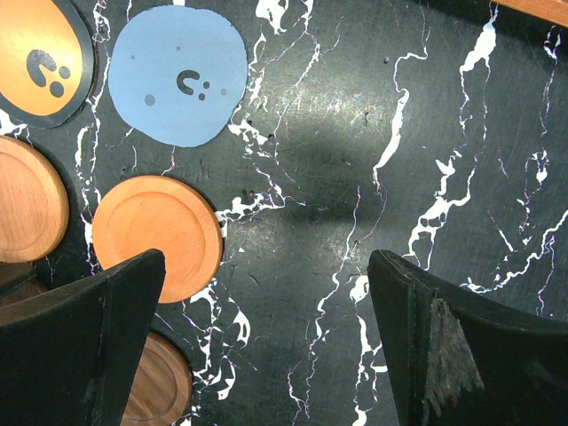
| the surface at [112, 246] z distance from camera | 23.9 centimeters |
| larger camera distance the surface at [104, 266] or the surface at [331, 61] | the surface at [104, 266] |
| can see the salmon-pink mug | no |
